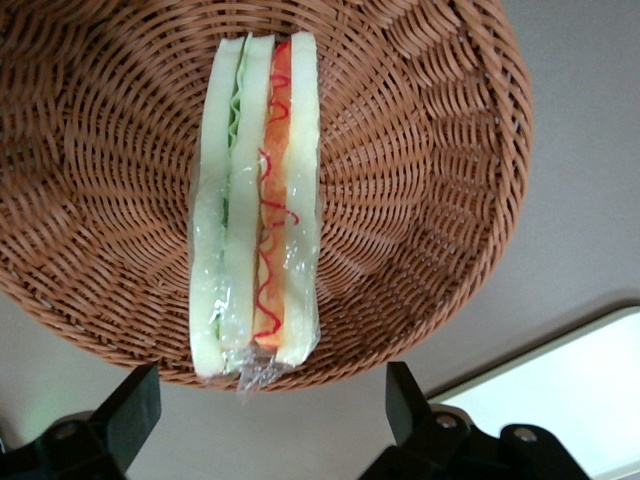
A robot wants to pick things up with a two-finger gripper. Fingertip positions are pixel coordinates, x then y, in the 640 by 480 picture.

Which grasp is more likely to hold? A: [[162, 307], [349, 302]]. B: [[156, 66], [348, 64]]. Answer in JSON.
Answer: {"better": "A", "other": "slips"}

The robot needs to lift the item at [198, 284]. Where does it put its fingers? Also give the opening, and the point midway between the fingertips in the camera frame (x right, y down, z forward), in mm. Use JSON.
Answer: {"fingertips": [[176, 276], [332, 270]], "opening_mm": 66, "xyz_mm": [-29, 12, 167]}

